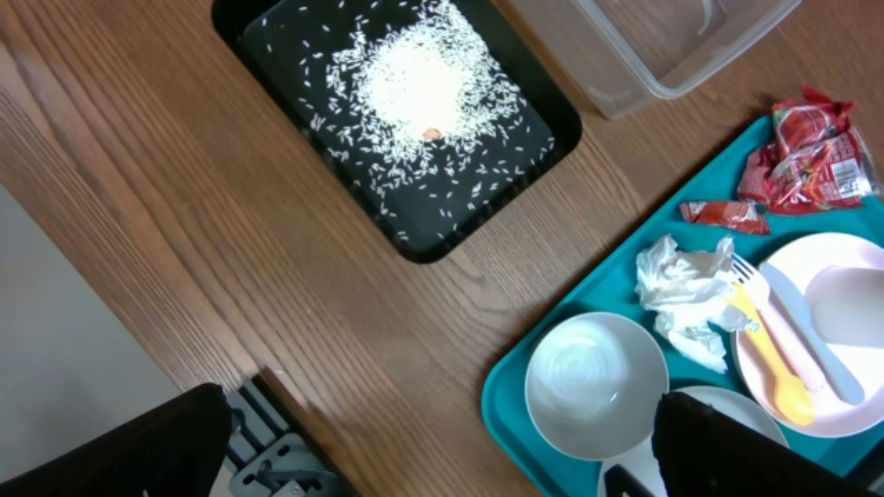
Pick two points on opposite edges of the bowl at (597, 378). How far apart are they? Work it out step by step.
Real size ≈ 12.2 cm
Opposite edges: (569, 454), (621, 316)
Size in pixels = √((621 − 569)² + (454 − 316)²) = 147 px
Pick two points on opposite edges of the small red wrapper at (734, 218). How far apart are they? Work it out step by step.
Real size ≈ 7.5 cm
Opposite edges: (684, 218), (764, 218)
Size in pixels = 764 − 684 = 80 px
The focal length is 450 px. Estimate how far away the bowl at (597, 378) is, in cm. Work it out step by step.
Distance from the camera = focal length × real size ÷ size in pixels = 450 × 12.2 ÷ 147 = 37.3 cm
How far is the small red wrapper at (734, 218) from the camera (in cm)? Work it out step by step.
Distance from the camera = focal length × real size ÷ size in pixels = 450 × 7.5 ÷ 80 = 42.2 cm
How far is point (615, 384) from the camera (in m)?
0.401
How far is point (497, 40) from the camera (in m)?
0.390
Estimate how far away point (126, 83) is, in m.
0.374
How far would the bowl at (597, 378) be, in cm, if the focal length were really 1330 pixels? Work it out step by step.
Distance from the camera = focal length × real size ÷ size in pixels = 1330 × 12.2 ÷ 147 = 110.4 cm
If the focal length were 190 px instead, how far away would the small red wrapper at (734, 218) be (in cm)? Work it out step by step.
Distance from the camera = focal length × real size ÷ size in pixels = 190 × 7.5 ÷ 80 = 17.8 cm
